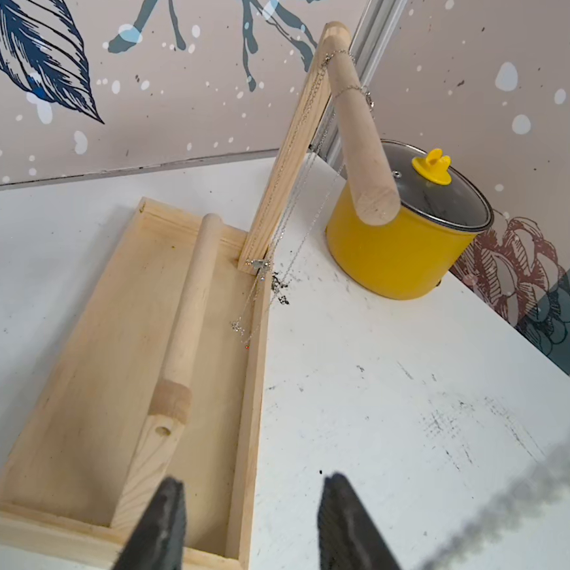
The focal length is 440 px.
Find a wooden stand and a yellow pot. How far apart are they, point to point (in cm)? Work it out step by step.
Wooden stand: pixel (82, 455), depth ≈ 30.1 cm
Yellow pot: pixel (395, 257), depth ≈ 49.8 cm
Difference in the image plane ≈ 30.4 cm
Depth difference = 49.8 − 30.1 = 19.7 cm
Total distance = √(difference in the image plane² + depth difference²) = √(30.4² + 19.7²) = 36.2 cm
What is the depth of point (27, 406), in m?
0.315
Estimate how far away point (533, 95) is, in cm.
56.2
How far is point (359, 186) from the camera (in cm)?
17.7
